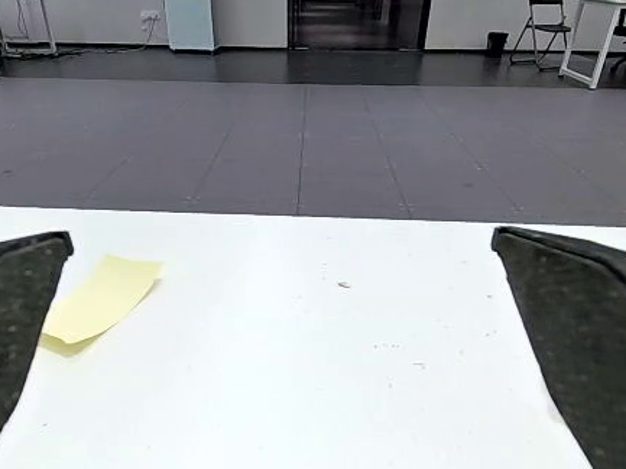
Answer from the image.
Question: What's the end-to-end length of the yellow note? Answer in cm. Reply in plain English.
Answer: 8.1 cm, roughly.

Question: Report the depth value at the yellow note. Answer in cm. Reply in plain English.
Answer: That's 29.6 cm.

